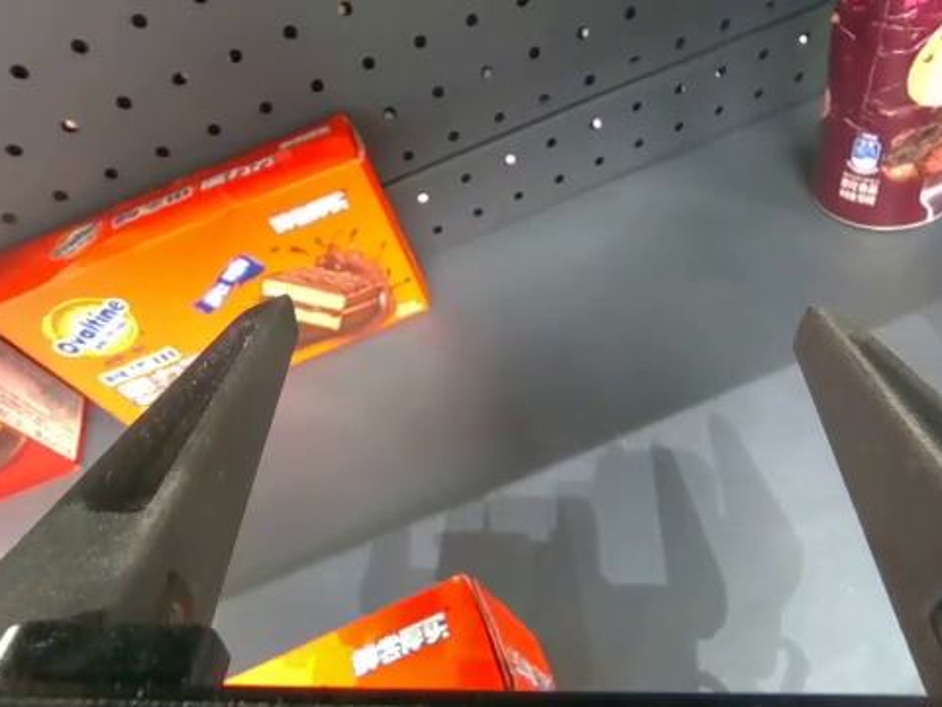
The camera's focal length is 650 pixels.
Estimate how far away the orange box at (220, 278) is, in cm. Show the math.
Physical span ≈ 16.7 cm
Opposite edges: (32, 355), (389, 210)
Apparent span = sqrt((389 - 32)^2 + (355 - 210)^2) = 385 px
Distance from the camera = focal length * physical span / apparent span = 650 * 16.7 / 385 = 28.2 cm
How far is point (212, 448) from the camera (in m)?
0.090
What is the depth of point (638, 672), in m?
0.214
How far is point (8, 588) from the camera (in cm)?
6.7
